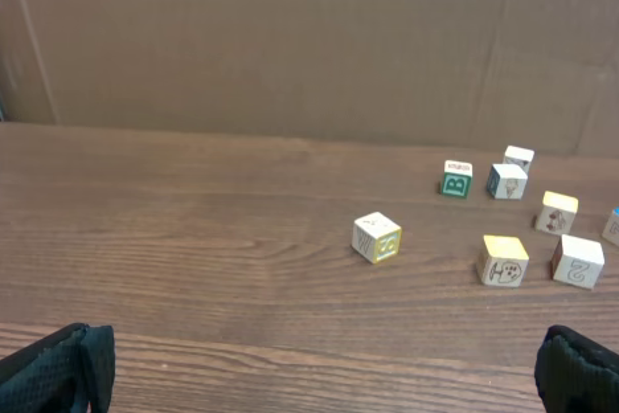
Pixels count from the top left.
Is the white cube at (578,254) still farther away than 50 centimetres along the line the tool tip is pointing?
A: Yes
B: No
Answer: B
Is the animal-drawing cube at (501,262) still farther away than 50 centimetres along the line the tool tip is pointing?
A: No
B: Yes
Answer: A
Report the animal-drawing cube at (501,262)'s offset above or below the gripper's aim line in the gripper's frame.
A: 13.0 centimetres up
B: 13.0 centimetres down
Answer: B
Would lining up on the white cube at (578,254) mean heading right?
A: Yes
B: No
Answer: A
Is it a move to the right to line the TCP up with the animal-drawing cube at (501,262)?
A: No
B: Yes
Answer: B
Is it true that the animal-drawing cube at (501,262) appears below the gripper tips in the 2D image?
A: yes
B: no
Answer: B
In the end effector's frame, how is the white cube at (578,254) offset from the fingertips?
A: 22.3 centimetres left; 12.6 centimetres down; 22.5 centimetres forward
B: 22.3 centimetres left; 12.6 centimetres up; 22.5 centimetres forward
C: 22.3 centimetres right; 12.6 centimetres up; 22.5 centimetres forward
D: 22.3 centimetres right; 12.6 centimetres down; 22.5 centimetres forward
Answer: D
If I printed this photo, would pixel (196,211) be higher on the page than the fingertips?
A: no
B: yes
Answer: B
